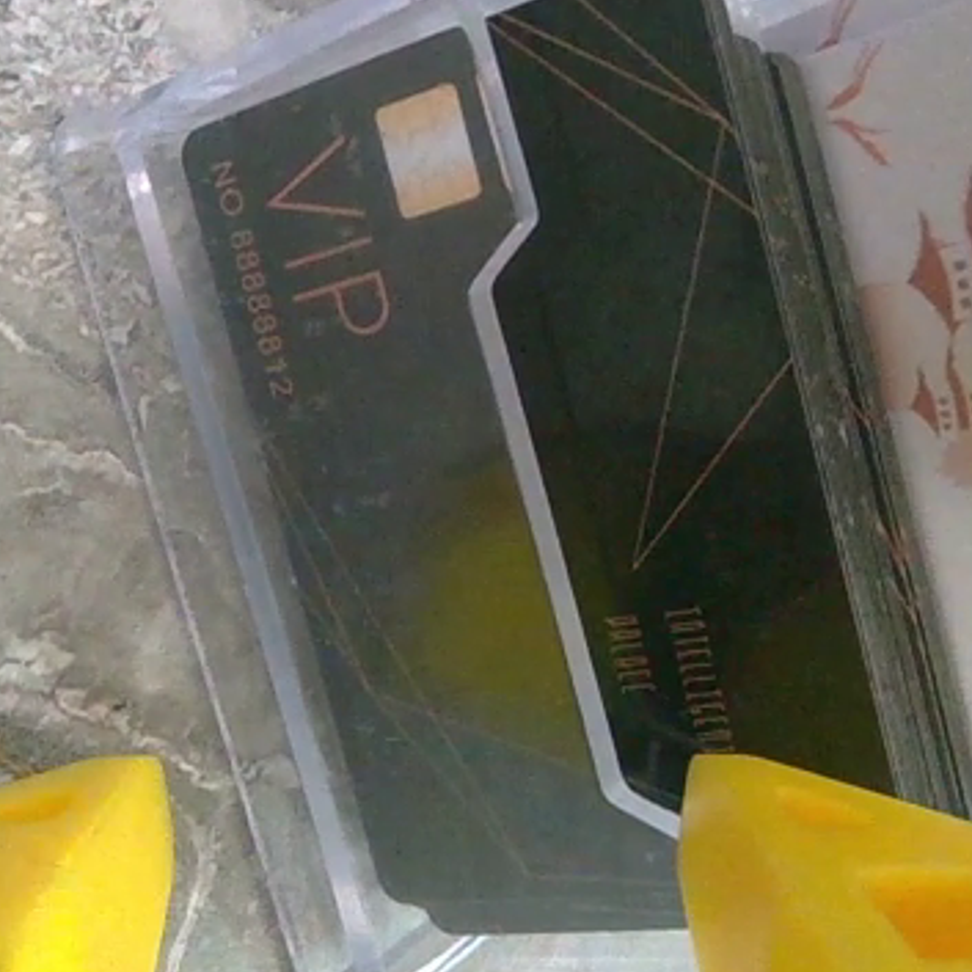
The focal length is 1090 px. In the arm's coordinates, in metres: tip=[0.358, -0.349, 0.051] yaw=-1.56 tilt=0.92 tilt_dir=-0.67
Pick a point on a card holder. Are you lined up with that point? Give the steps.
Card holder: at (207, 574)
Going straight down, the gripper lands at: (234, 780)
Gap right in the image ≈ -0.005 m
Gap up in the image ≈ 0.022 m
Image right, in the arm's axes = (cos(yaw), sin(yaw)) = (cos(-1.56), sin(-1.56)) = (0.011, -1.000)
Image up, in the arm's axes = (-sin(yaw), cos(yaw)) = (1.000, 0.011)
Move = gap right * image right + gap up * image up = -0.005 * (0.011, -1.000) + 0.022 * (1.000, 0.011) = (0.022, 0.005) m
Target = tip + move = (0.358, -0.349) + (0.022, 0.005) = (0.380, -0.344) m
Length of the move = sqrt(0.022^2 + 0.005^2) = 0.023 m
Lined up (within 0.02 m)? 0.023 >= 0.02, so no
